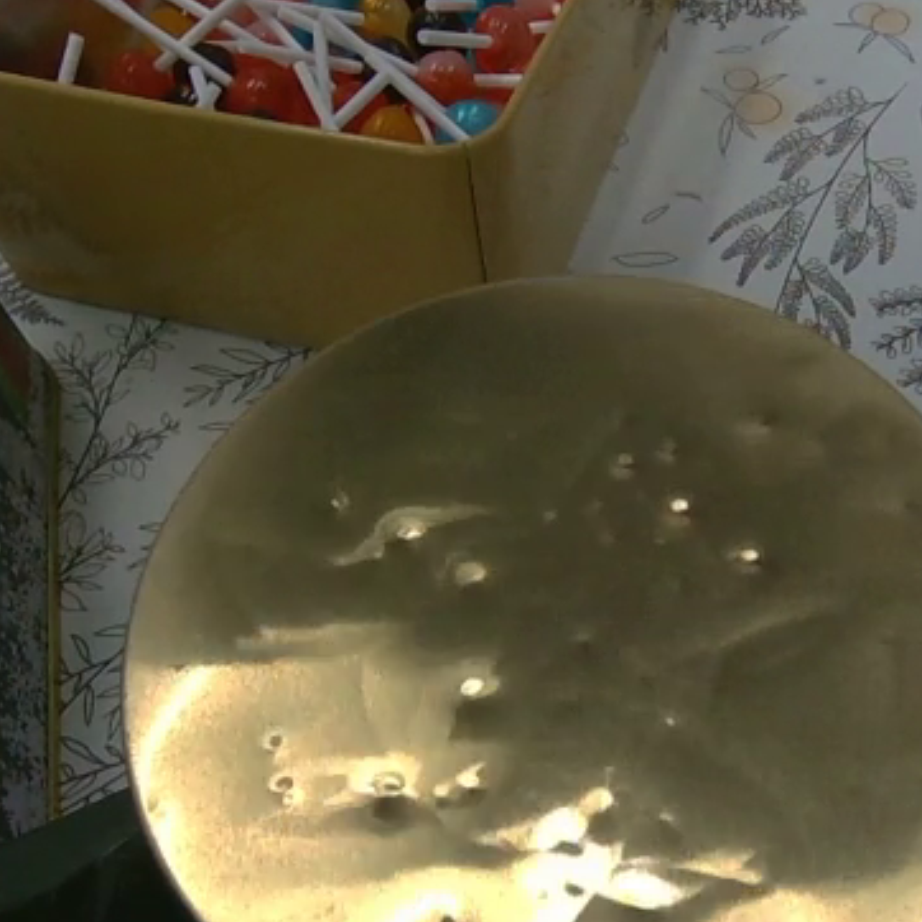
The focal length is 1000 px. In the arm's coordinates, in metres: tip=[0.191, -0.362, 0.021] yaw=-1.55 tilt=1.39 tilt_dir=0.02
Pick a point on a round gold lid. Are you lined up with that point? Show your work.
Round gold lid: at (576, 653)
Where the gripper would land if lowered straight down: (589, 733)
Gap right in the image: about -0.001 m
Gap up in the image: about -0.018 m, after correcting for the viewing angle (in raw pixels, the point is above the landing spot)
Image right, in the arm's axes = (cos(yaw), sin(yaw)) = (cos(-1.55), sin(-1.55)) = (0.021, -1.000)
Image up, in the arm's axes = (-sin(yaw), cos(yaw)) = (1.000, 0.021)
Move = gap right * image right + gap up * image up = -0.001 * (0.021, -1.000) + (-0.018) * (1.000, 0.021) = (-0.018, 0.001) m
New position = tip + move = (0.191, -0.362) + (-0.018, 0.001) = (0.173, -0.361) m
Distance to move = sqrt((-0.018)^2 + 0.001^2) = 0.018 m
Lined up (within 0.02 m)? 0.018 < 0.02, so yes
